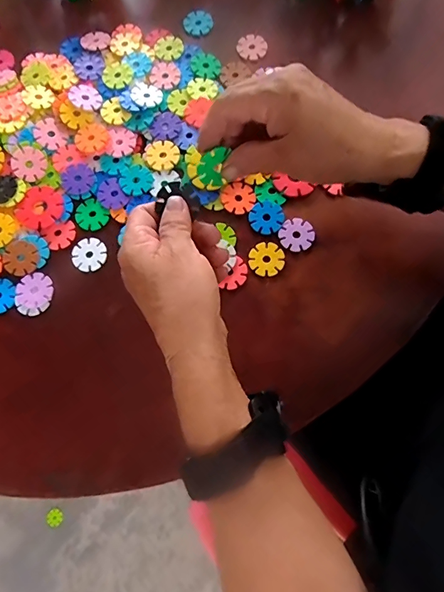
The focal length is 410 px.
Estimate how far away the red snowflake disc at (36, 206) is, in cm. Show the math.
Edge pixels: (14, 210), (63, 209)
Real span ≈ 4.6 cm
Apparent span = √((63 - 14)² + (210 - 209)²) = 49 px
Depth = focal length × real span / apparent span = 410 × 4.6 / 49 = 38.5 cm
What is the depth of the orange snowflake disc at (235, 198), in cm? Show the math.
Edge pixels: (219, 197), (256, 197)
Real span ≈ 3.4 cm
Apparent span = 256 - 219 = 37 px
Depth = focal length × real span / apparent span = 410 × 3.4 / 37 = 37.7 cm
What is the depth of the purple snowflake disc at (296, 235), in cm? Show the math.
Edge pixels: (277, 235), (315, 235)
Real span ≈ 3.4 cm
Apparent span = 315 - 277 = 38 px
Depth = focal length × real span / apparent span = 410 × 3.4 / 38 = 36.7 cm
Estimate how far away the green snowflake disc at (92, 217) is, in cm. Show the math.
Edge pixels: (78, 205), (103, 227)
Real span ≈ 3.1 cm
Apparent span = √((103 - 78)² + (227 - 205)²) = 33 px
Depth = focal length × real span / apparent span = 410 × 3.1 / 33 = 38.5 cm
